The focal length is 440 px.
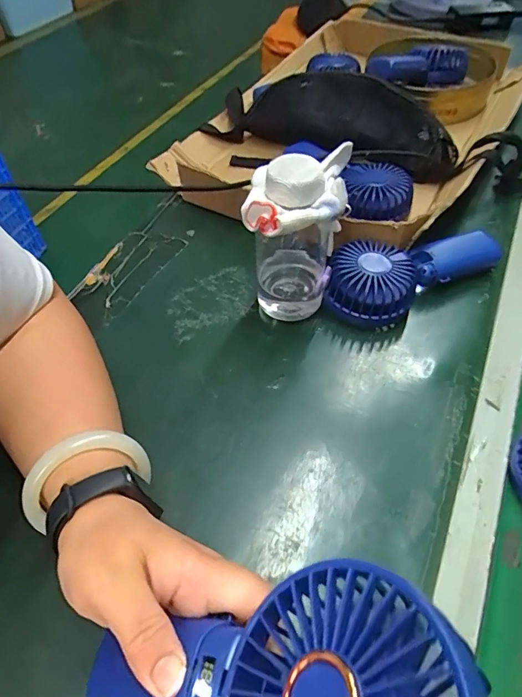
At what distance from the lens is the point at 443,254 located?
17.42 inches

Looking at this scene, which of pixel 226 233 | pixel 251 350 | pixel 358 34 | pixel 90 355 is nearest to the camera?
pixel 90 355

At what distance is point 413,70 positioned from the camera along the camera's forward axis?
60.6 cm

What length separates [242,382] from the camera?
395 mm

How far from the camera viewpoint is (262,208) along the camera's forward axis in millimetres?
327

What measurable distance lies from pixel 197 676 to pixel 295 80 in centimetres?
65.8

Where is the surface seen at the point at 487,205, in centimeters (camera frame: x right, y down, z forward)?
(28.2, -17.8, 55.1)

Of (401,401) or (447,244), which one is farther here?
(447,244)

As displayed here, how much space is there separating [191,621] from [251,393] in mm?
208

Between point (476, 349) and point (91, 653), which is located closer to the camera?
point (91, 653)

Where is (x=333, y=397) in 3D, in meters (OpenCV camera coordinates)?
(0.063, 0.042, 0.384)

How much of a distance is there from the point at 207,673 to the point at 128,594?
0.05 m

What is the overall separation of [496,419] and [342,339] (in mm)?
150

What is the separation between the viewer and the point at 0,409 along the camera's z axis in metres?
0.30

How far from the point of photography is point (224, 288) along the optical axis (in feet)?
1.51

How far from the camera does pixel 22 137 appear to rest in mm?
1884

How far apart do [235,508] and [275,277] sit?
0.715 feet

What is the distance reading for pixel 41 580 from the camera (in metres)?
0.31

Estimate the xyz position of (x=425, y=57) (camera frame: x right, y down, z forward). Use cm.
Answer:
(22.1, -39.0, 59.4)

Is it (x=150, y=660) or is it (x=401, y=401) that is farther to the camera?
(x=401, y=401)

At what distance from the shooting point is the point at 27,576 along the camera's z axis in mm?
312

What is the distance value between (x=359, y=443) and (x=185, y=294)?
228 mm

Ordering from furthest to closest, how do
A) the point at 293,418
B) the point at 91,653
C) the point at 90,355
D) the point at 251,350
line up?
the point at 251,350 → the point at 293,418 → the point at 90,355 → the point at 91,653
